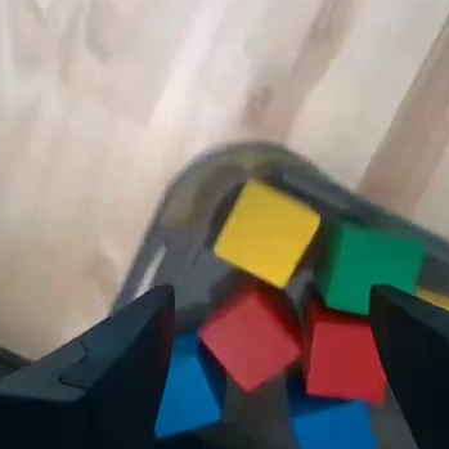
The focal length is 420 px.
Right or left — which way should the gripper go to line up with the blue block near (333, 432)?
right
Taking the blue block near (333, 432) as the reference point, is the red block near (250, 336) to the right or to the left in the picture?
left
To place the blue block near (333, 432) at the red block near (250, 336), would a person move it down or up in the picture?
up
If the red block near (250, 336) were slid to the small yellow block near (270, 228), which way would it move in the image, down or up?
up
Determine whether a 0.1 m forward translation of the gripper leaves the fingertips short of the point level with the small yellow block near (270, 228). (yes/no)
no
